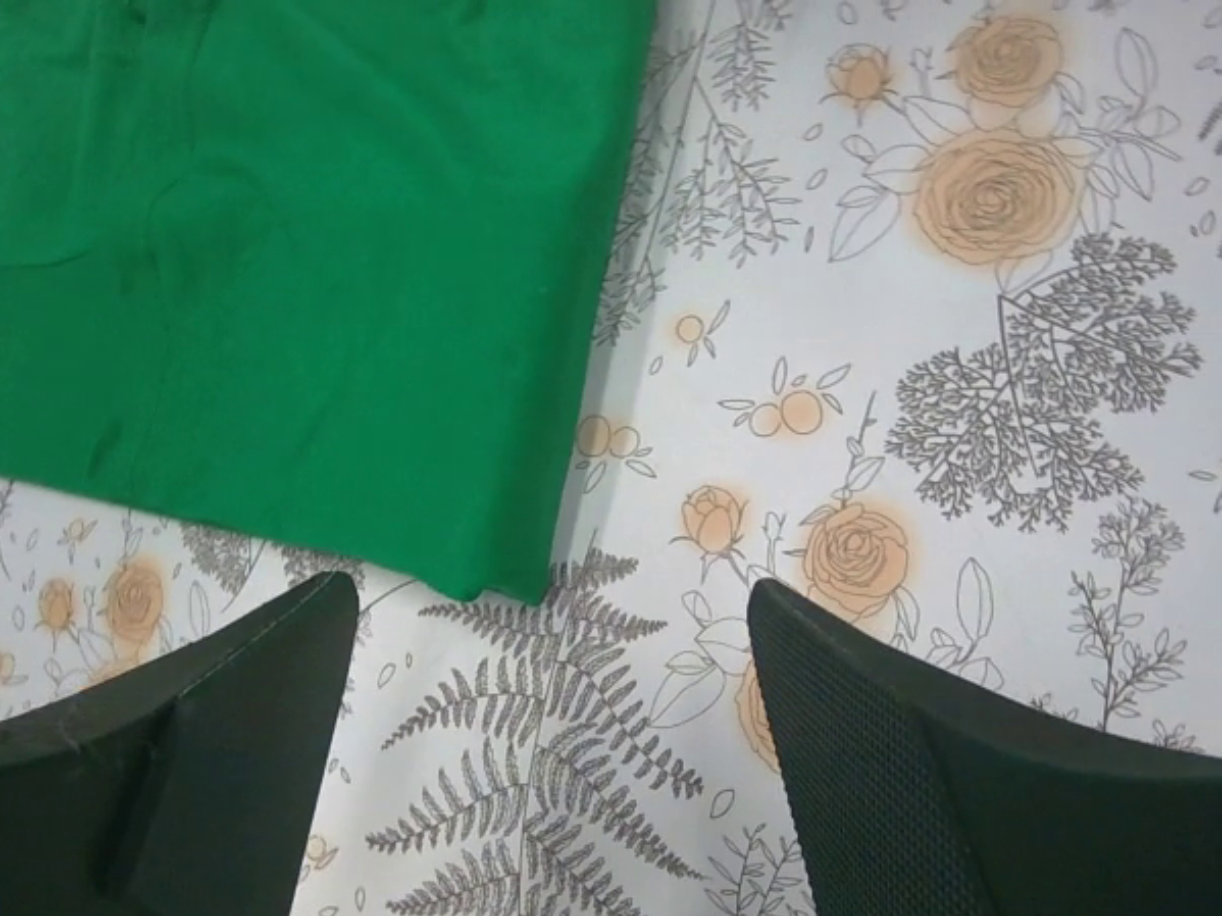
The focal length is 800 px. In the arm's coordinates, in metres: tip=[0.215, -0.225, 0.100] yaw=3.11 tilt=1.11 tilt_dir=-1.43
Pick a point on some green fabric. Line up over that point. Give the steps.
Green fabric: pixel (264, 256)
Spot straight below the gripper: (644, 619)
Error right in the picture ~ -0.133 m
Error up in the picture ~ 0.130 m
Picture right, in the arm's axes = (cos(yaw), sin(yaw)) = (cos(3.11), sin(3.11)) = (-1.000, 0.032)
Picture up, in the arm's axes = (-sin(yaw), cos(yaw)) = (-0.032, -1.000)
Move = error right * picture right + error up * picture up = -0.133 * (-1.000, 0.032) + 0.130 * (-0.032, -1.000) = (0.129, -0.134) m
Goal = tip + move = (0.215, -0.225) + (0.129, -0.134) = (0.344, -0.359) m
Distance to move = sqrt(0.129**2 + (-0.134)**2) = 0.186 m
Lined up before moving (within 0.02 m)? 0.186 >= 0.02, so no
